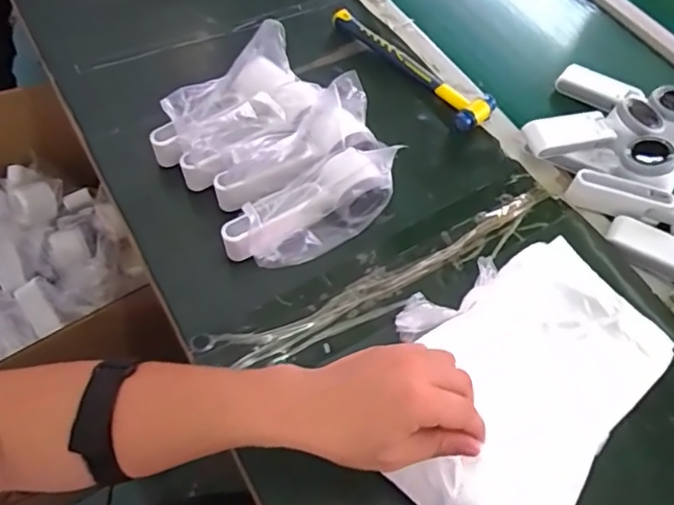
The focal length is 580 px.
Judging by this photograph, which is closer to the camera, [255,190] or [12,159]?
[255,190]

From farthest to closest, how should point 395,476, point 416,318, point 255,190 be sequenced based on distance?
point 255,190 > point 416,318 > point 395,476

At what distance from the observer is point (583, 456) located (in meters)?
0.445

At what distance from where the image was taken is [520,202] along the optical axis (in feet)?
1.996

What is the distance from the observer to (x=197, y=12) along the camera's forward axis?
0.741 m

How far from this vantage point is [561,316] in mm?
482

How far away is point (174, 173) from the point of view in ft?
2.004

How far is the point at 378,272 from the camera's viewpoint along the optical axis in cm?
56.2

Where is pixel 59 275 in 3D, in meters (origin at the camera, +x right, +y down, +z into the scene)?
(-0.389, 0.030, 0.845)

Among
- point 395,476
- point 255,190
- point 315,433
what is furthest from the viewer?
point 255,190

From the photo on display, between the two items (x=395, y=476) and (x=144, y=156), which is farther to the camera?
(x=144, y=156)

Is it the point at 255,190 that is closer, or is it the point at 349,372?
the point at 349,372

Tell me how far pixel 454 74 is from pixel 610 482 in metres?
0.483

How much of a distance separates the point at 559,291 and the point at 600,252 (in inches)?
4.50

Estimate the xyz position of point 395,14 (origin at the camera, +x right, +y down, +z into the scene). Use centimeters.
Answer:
(8.1, -33.1, 77.4)

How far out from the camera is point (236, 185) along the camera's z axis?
1.830 ft

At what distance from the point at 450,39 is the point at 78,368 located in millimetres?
1518

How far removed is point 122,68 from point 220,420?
1.568ft

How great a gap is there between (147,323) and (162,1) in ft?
1.358

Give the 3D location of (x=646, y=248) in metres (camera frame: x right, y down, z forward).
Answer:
(0.312, -0.004, 0.566)

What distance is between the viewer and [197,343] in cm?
51.9

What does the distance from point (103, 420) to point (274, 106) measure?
1.106 ft

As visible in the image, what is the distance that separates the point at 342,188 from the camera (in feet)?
1.767
